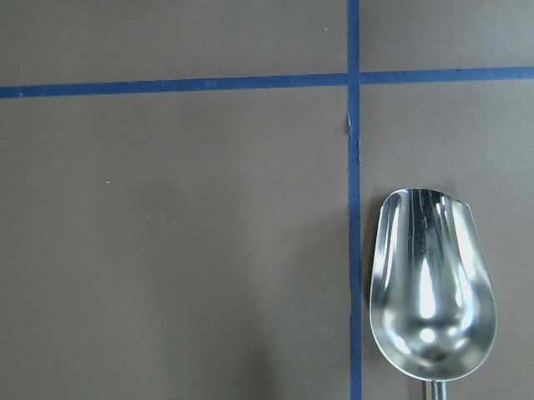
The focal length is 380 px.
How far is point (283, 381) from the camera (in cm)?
35.6
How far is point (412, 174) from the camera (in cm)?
33.5
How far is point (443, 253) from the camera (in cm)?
32.7
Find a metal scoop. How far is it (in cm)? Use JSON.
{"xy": [432, 284], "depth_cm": 32.7}
